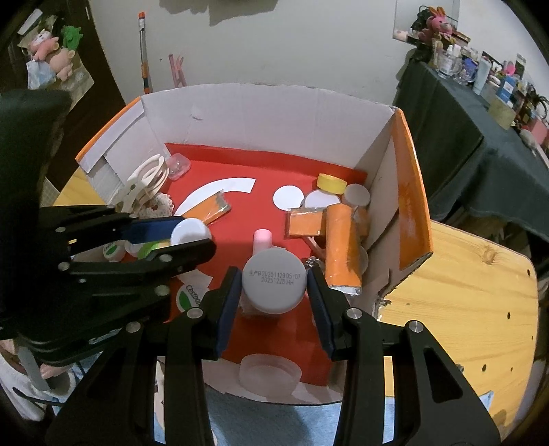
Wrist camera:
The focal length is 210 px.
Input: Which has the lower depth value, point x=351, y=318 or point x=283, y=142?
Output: It's point x=351, y=318.
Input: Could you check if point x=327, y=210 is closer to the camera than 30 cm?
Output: Yes
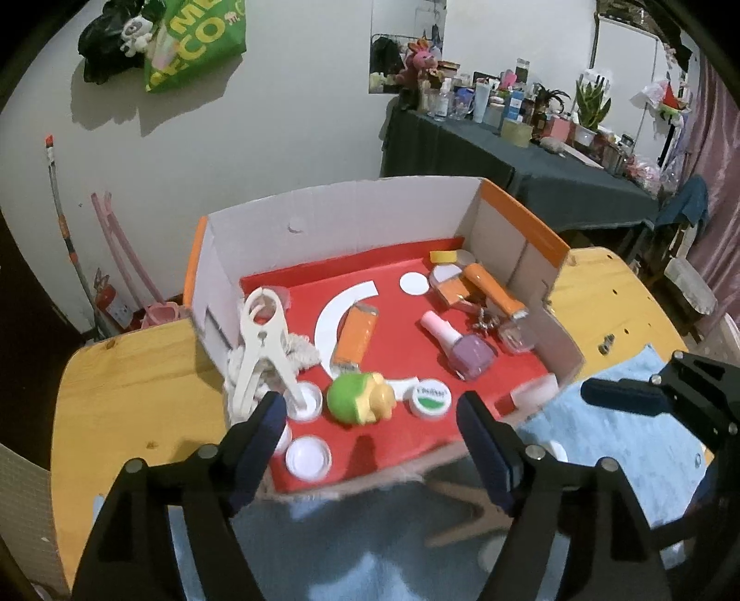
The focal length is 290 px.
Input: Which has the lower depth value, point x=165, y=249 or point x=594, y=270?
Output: It's point x=594, y=270.
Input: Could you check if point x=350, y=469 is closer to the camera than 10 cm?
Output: No
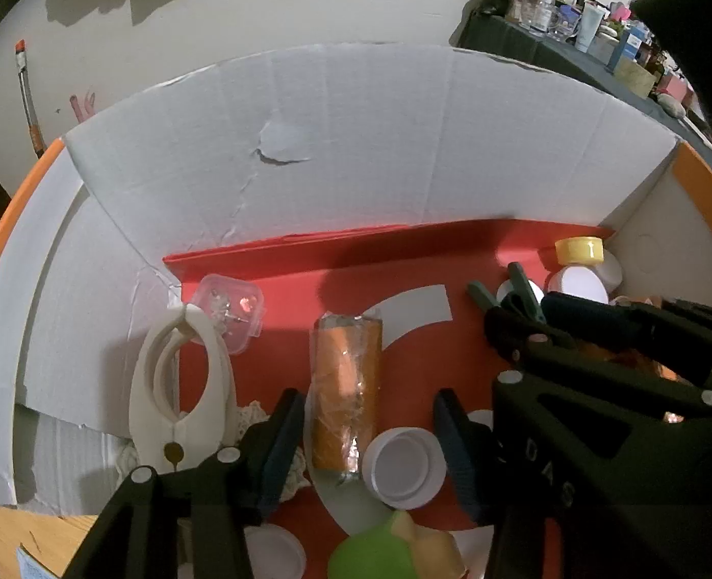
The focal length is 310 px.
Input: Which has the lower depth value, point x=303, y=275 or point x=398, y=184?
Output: It's point x=398, y=184.
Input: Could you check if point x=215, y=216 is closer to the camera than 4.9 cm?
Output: No
